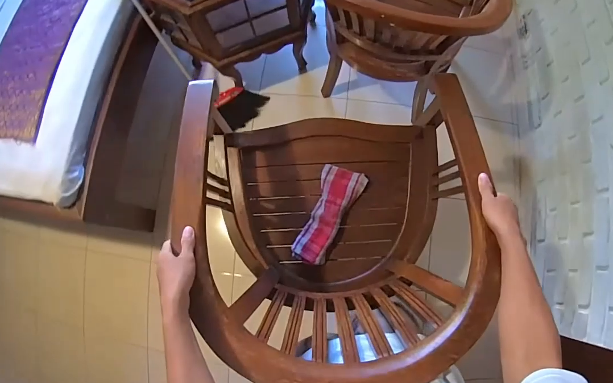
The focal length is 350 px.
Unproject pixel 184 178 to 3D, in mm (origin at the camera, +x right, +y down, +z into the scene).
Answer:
(-223, -25, 611)

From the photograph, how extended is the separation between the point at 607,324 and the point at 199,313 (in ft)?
3.459

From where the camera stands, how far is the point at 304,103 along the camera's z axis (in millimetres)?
1443

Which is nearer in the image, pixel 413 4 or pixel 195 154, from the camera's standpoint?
pixel 195 154

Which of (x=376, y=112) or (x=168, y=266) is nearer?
(x=168, y=266)

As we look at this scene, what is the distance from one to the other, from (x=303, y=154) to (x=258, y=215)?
0.199 m

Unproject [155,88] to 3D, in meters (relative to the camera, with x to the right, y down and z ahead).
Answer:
(-0.577, -0.391, 1.198)

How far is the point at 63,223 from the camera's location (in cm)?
90.5

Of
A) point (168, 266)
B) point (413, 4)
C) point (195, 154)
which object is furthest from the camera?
point (413, 4)

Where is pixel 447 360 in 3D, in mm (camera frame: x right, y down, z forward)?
(213, 260, 461)

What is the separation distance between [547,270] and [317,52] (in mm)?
1303

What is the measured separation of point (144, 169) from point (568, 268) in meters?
1.573

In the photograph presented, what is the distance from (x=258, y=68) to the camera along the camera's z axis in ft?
4.940

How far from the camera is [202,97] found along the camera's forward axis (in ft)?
2.192

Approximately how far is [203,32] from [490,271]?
1039 mm

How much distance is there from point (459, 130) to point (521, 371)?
0.461m

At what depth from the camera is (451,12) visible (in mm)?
996

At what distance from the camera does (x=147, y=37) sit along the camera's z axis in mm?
1098

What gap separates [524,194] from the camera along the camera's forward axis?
4.117ft

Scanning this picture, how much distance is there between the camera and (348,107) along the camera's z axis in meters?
1.407

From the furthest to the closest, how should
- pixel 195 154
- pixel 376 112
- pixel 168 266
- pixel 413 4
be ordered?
pixel 376 112 → pixel 413 4 → pixel 195 154 → pixel 168 266

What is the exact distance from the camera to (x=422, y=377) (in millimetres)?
461
